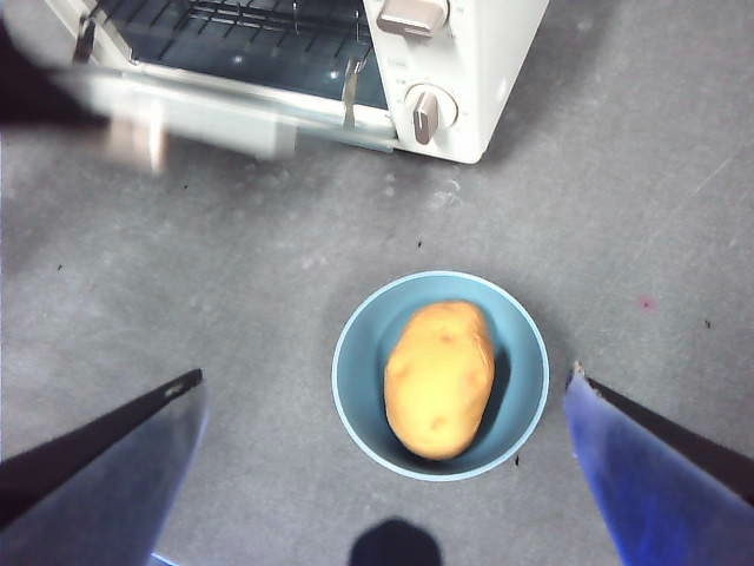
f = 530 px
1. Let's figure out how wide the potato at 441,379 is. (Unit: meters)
Around 0.062 m across.
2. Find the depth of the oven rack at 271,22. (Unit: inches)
Looks like 19.3 in.
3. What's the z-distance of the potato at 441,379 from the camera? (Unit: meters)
Approximately 0.290 m.
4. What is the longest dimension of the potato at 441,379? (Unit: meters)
About 0.091 m.
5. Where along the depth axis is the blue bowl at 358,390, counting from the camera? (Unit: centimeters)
Close to 32.0 cm.
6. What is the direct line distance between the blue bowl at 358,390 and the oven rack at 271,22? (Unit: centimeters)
~35.9 cm
